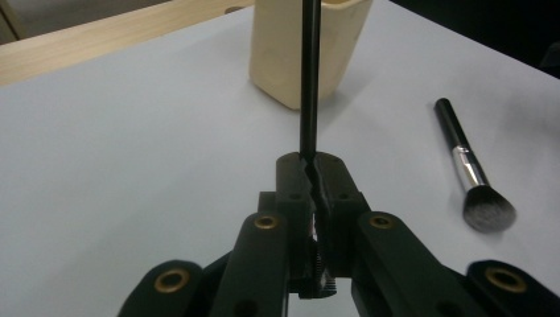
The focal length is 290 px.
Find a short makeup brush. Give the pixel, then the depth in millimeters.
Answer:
(470, 176), 259 millimeters

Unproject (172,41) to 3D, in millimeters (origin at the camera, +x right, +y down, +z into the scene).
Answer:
(-124, -134, 327)

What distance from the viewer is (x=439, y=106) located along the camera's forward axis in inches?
12.80

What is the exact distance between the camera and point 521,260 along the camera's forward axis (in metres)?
0.23

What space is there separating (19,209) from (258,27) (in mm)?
220

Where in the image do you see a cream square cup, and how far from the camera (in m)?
[279,53], 0.249 m

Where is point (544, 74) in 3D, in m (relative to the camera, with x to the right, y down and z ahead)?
(0.417, -0.133, 0.450)

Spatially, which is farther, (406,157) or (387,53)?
(387,53)

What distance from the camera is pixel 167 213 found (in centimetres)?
20.2

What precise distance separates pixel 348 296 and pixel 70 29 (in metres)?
0.41

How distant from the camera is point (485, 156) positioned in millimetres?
303

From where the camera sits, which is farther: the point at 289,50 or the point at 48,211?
the point at 289,50

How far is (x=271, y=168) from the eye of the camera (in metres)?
0.24

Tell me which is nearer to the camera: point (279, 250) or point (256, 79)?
point (279, 250)

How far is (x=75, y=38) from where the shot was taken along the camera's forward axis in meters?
0.33

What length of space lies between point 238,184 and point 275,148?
5.1 centimetres

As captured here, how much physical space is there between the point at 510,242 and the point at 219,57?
0.33 m

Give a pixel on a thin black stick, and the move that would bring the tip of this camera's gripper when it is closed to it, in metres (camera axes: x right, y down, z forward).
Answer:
(311, 73), offset (0.002, -0.040, -0.005)

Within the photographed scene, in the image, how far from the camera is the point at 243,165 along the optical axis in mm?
239

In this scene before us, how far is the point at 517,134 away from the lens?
1.112 feet
